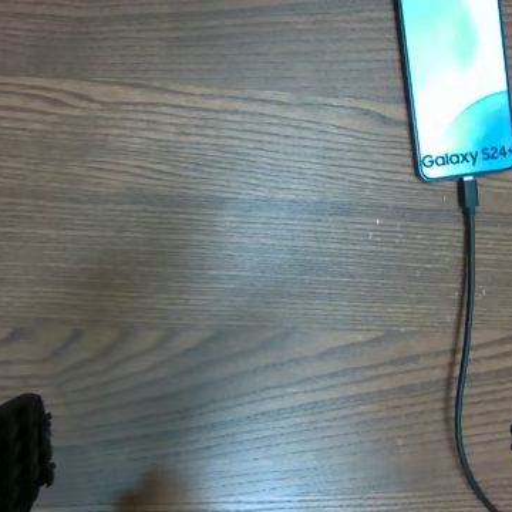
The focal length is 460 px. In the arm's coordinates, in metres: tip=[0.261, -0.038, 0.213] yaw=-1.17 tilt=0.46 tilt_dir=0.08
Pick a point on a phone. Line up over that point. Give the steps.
Phone: pixel (451, 33)
Where the gripper would land: (220, 297)
Error right in the picture: about 0.160 m
Error up in the picture: about 0.186 m
Picture right, in the arm's axes = (cos(yaw), sin(yaw)) = (cos(-1.17), sin(-1.17)) = (0.390, -0.921)
Picture up, in the arm's axes = (-sin(yaw), cos(yaw)) = (0.921, 0.390)
Move = error right * picture right + error up * picture up = 0.160 * (0.390, -0.921) + 0.186 * (0.921, 0.390) = (0.234, -0.075) m
New position = tip + move = (0.261, -0.038) + (0.234, -0.075) = (0.495, -0.113) m
Length of the move = sqrt(0.234^2 + (-0.075)^2) = 0.246 m
Lined up already (within 0.02 m)? 0.246 >= 0.02, so no
